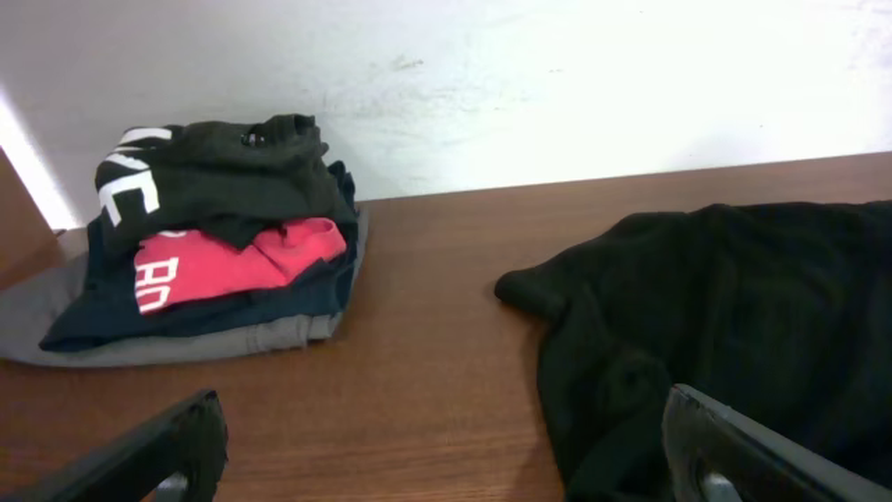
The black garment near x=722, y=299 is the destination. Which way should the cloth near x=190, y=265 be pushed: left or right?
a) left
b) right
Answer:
b)
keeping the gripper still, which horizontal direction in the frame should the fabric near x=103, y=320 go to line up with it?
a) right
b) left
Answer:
a)
